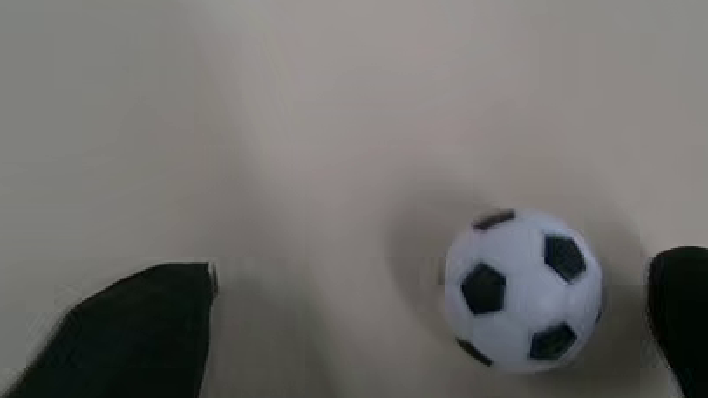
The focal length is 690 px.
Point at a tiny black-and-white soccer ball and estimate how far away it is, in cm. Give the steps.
Pixel: (522, 290)
Edge pixels: (523, 210), (523, 372)
Apparent size = 372 - 210 = 162 px
Actual size: about 2.2 cm
Depth = focal length * actual size / apparent size = 690 * 2.2 / 162 = 9.4 cm
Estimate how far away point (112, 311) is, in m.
0.076
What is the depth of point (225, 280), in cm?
10.3
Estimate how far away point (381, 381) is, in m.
0.100
